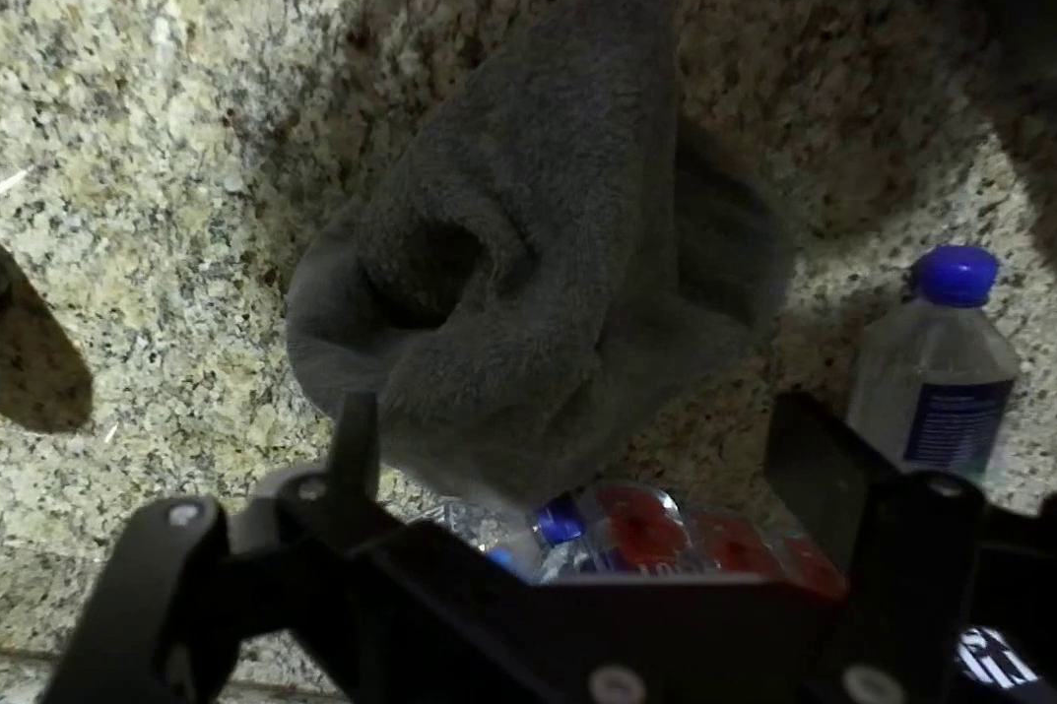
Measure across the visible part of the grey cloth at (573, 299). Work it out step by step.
True size ~ 17.6 cm
Opposite edges: (426, 117), (660, 407)
Size in the image = sqrt((660 - 426)**2 + (407 - 117)**2) = 373 px
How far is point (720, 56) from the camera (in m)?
0.35
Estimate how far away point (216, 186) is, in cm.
36.6
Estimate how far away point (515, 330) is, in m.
0.27
